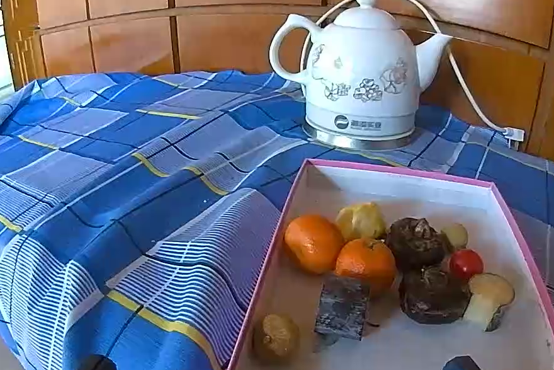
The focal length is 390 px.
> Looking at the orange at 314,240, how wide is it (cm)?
Looks like 3.8 cm.
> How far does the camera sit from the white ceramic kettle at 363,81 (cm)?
Depth: 41.3 cm.
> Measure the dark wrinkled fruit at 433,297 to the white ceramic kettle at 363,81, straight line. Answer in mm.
Straight line: 290 mm.
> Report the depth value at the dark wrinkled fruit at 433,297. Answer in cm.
Maybe 22.4 cm.
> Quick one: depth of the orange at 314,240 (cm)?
25.4 cm, roughly.
